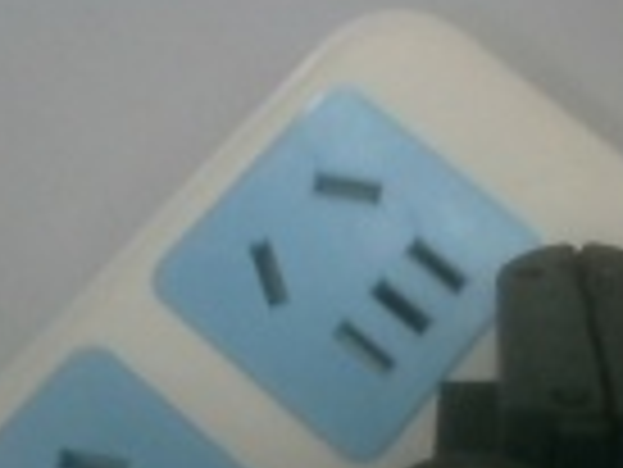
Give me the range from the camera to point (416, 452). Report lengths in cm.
roughly 11.1 centimetres
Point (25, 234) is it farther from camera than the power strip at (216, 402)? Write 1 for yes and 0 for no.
1
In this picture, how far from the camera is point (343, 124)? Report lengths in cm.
roughly 12.3 centimetres
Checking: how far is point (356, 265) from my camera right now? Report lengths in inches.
roughly 4.6 inches
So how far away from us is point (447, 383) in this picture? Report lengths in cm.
roughly 10.8 centimetres
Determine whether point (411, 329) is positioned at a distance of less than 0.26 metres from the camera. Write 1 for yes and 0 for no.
1
